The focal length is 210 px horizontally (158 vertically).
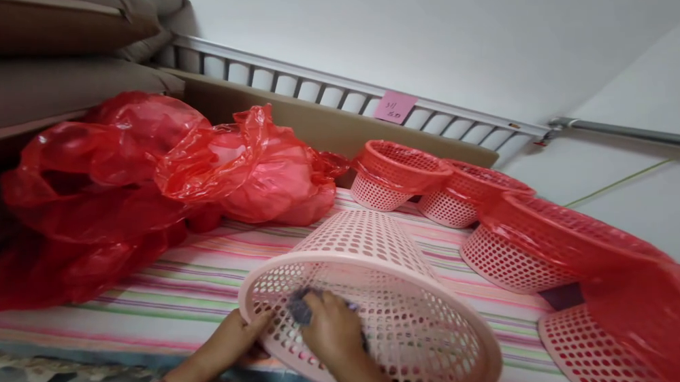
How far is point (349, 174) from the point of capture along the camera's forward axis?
910mm

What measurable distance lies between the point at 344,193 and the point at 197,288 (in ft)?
2.115

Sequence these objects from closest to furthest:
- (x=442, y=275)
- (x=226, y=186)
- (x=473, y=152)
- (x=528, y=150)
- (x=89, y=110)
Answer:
(x=226, y=186)
(x=89, y=110)
(x=442, y=275)
(x=473, y=152)
(x=528, y=150)

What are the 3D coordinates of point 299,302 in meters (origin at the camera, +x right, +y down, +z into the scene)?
(-0.070, 0.248, 0.365)

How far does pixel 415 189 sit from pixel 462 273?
1.113 feet

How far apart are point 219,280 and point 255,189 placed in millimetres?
237

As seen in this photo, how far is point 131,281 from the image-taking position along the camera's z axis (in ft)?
1.067

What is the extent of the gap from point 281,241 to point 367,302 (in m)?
0.237

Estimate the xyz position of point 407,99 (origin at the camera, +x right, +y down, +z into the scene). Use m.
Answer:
(0.277, -0.508, 0.916)

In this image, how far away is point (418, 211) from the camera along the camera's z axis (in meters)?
0.959

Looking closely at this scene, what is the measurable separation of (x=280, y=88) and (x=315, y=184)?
0.625 metres

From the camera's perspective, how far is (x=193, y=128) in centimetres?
32.2

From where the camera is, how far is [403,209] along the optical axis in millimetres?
946

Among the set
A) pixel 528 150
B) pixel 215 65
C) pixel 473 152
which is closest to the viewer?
pixel 215 65

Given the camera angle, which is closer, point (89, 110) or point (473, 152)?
point (89, 110)

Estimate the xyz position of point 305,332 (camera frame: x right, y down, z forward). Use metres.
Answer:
(-0.053, 0.277, 0.326)

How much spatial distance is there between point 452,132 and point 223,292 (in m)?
1.190

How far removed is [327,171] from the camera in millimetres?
822

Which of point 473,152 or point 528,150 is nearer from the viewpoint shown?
point 473,152

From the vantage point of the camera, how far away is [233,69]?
30.48 inches

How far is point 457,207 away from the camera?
32.92 inches

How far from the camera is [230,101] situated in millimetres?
958

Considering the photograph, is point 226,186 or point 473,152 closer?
point 226,186
